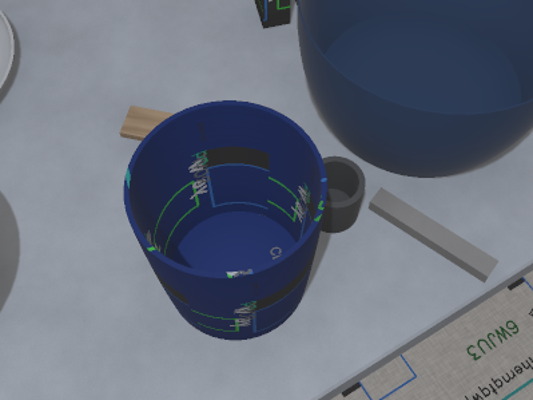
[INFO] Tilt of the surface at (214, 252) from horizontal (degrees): 0°
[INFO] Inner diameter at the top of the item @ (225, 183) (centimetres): 10.4cm
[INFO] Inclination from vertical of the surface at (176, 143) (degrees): 2°
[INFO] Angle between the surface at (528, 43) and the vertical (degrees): 16°
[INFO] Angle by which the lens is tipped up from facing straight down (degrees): 28°
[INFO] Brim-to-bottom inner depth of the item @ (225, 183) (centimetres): 12.0cm
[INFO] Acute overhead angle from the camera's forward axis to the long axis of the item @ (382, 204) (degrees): 51°
